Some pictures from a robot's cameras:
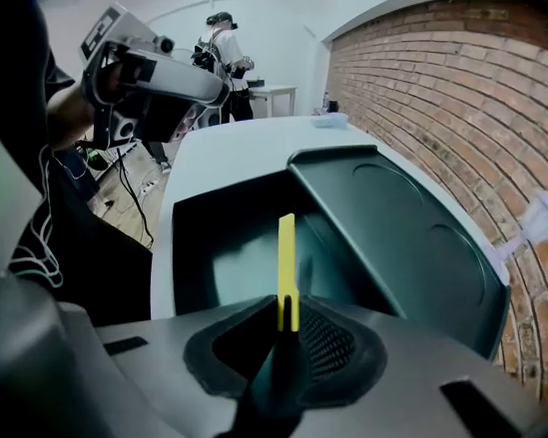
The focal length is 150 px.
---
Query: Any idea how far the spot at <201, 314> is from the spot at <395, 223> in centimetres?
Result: 14.7 centimetres.
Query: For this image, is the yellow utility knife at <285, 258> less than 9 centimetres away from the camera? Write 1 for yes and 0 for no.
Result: 0
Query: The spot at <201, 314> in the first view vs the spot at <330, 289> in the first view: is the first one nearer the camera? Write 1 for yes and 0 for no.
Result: 1
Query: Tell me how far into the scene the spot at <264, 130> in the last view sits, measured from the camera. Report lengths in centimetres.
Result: 40.8 centimetres.
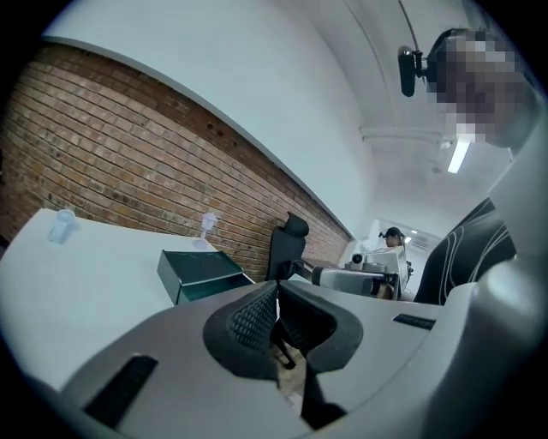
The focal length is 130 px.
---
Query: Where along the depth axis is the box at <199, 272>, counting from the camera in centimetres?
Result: 31.1 centimetres.
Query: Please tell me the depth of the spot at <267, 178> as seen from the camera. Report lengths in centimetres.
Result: 96.1 centimetres.
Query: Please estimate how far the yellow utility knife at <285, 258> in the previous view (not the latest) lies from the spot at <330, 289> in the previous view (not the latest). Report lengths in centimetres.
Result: 6.0 centimetres.
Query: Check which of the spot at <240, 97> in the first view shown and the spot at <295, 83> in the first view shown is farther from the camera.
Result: The spot at <295, 83> in the first view shown.
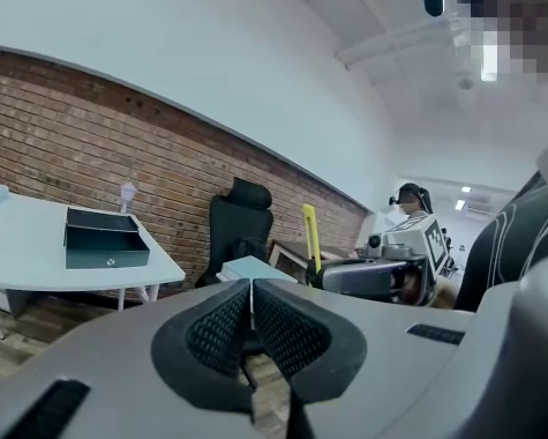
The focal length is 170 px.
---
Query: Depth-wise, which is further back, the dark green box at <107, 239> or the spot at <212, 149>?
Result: The spot at <212, 149>.
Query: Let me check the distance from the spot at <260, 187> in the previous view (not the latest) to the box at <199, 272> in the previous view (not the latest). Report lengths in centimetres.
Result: 75.1 centimetres.
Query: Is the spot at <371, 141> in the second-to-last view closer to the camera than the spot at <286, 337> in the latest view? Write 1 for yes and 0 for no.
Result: 0
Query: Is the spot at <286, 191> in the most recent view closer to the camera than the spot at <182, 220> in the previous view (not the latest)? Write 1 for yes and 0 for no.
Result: 0
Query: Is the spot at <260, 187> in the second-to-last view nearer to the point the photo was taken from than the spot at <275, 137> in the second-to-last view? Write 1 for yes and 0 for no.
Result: 0
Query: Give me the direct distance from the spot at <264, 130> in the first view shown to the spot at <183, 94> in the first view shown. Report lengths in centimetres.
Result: 36.1 centimetres.
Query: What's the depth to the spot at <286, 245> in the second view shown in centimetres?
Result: 98.4 centimetres.
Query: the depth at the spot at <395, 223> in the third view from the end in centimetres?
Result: 9.9 centimetres.
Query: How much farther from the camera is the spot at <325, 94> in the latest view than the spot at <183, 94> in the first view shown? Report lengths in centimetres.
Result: 125.6 centimetres.
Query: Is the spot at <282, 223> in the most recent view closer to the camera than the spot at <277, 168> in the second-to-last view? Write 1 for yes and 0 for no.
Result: 0
